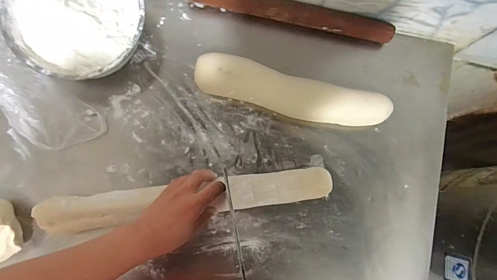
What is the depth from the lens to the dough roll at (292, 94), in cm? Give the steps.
Edges: (195, 69), (386, 119)
True size across the view ≈ 33.0 cm
Size in the image = √((386 − 195)² + (119 − 69)²) = 197 px
Focal length ≈ 310 px
Distance = focal length × true size / size in the image = 310 × 33.0 / 197 = 51.9 cm
